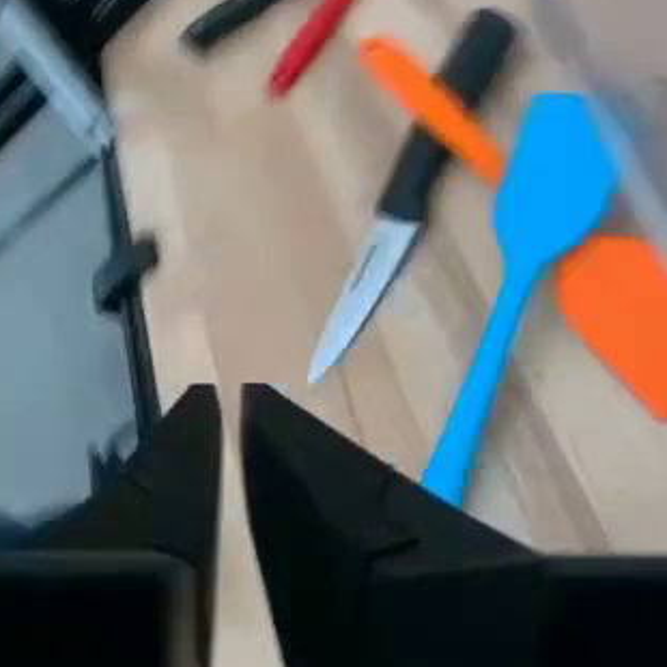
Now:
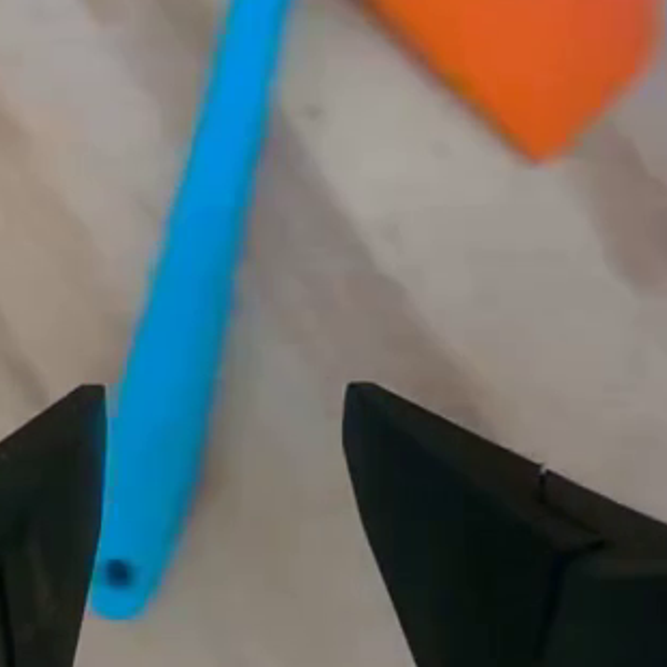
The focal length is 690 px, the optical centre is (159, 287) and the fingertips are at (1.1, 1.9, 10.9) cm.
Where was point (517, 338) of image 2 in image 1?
[639, 515]
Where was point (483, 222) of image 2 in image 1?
[626, 448]
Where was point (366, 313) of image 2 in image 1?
[554, 484]
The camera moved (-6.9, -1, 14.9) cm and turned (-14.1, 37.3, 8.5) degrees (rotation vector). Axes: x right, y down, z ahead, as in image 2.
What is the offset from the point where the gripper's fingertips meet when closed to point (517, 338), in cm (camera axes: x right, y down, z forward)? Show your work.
Match in image 1: (639, 515)
Lens distortion: small
Without the rotation = (639, 515) rotated by (14.1, -37.3, -8.5) degrees = (133, 281)
Shift in x = 133 - 517 = -384 px
Pixels from centre = 133 - 159 = -26 px
Depth = (focal length × move right - pixels from centre × move ahead) / shift = (690 × (-6.9) - (-26) × 14.9) / (-384) = (-4761 - (-387.4)) / (-384) = -4373.6 / (-384) = 11.4 cm
Right of the camera = (x - centre x) × depth / focal length = (517 - 159) × 11.4 / 690 = 5.9 cm
Down from the camera = (y - centre y) × depth / focal length = (338 - 287) × 11.4 / 690 = 0.8 cm
From the fingertips = (right, down, depth) - fingertips = (5.9, 0.8, 11.4) - (1.1, 1.9, 10.9) = (4.8, -1.1, 0.5) cm
If I closed now, would that point be between the fingertips? maybe
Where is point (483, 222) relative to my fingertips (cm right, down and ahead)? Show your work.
Match in image 1: (626, 448)
Lens distortion: small
Without the rotation = (626, 448) rotated by (14.1, -37.3, -8.5) degrees = (120, 231)
Shift in x = 120 - 483 = -363 px
Pixels from centre = 120 - 159 = -39 px
Depth = (focal length × move right - pixels from centre × move ahead) / shift = (690 × (-6.9) - (-39) × 14.9) / (-363) = (-4761 - (-581.1)) / (-363) = -4179.9 / (-363) = 11.5 cm
Right of the camera = (x - centre x) × depth / focal length = (483 - 159) × 11.5 / 690 = 5.4 cm
Down from the camera = (y - centre y) × depth / focal length = (222 - 287) × 11.5 / 690 = -1.1 cm
From the fingertips = (right, down, depth) - fingertips = (5.4, -1.1, 11.5) - (1.1, 1.9, 10.9) = (4.3, -3.0, 0.6) cm
If I closed now, would that point be between the fingertips? no
